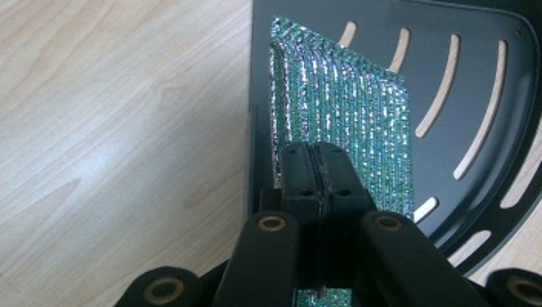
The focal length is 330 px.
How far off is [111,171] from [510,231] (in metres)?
0.237

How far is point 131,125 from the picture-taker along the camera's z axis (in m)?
0.206

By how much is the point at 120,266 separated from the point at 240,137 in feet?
0.341

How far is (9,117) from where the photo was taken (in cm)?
19.8

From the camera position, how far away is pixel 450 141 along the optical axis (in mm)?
232

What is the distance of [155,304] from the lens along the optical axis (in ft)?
0.179

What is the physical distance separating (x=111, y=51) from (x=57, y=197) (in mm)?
94

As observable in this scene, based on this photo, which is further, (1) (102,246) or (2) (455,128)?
(2) (455,128)

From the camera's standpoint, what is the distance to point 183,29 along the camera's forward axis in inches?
8.63

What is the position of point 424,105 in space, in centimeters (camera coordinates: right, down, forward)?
(10.9, -3.4, 23.4)

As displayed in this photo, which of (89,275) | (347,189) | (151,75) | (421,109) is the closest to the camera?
(347,189)

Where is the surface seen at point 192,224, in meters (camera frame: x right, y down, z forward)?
(-0.047, 0.043, 0.203)

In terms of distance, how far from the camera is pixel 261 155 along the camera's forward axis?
212mm

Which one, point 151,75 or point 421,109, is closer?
point 151,75

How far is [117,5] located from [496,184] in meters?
0.282

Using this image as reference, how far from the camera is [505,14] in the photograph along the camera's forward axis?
0.250 m

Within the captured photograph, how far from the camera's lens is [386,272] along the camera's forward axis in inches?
2.36

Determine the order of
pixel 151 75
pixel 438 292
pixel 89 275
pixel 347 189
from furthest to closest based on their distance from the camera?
1. pixel 151 75
2. pixel 89 275
3. pixel 347 189
4. pixel 438 292

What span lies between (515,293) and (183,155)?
18.2 cm

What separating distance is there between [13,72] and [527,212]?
0.316 m

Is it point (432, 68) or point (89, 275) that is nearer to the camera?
point (89, 275)

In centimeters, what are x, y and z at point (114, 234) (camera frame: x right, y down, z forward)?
(-9.2, 4.7, 19.6)

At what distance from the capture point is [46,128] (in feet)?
0.654
